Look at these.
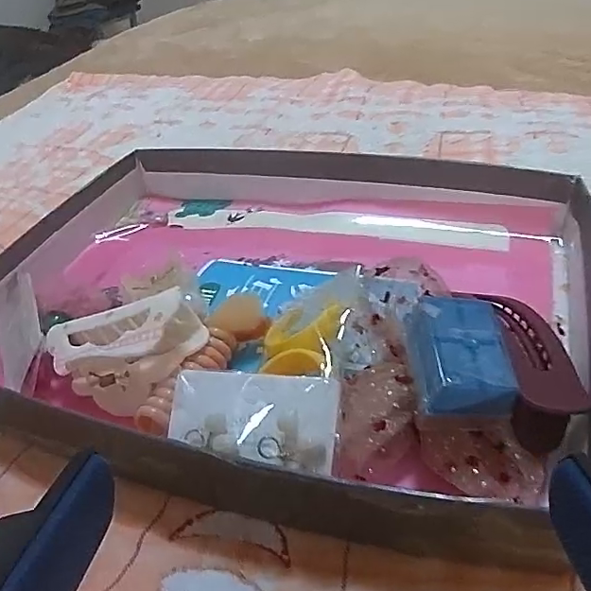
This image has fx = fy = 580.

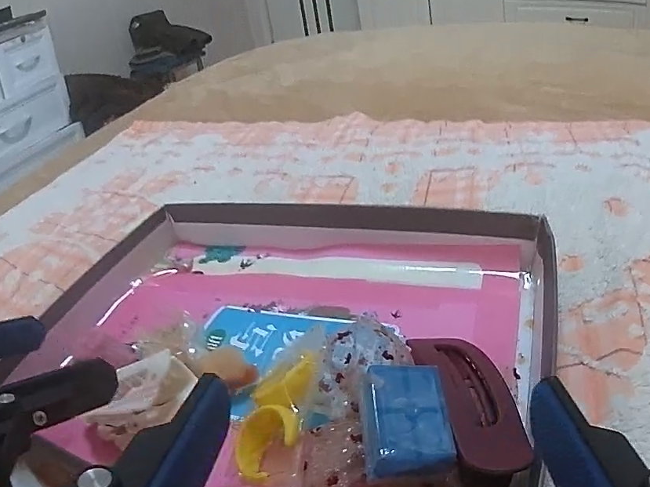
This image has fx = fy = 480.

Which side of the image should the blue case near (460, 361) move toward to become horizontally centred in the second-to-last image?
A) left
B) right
A
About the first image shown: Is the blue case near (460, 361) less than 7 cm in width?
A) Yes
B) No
A
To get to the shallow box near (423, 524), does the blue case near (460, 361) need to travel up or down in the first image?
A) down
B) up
A
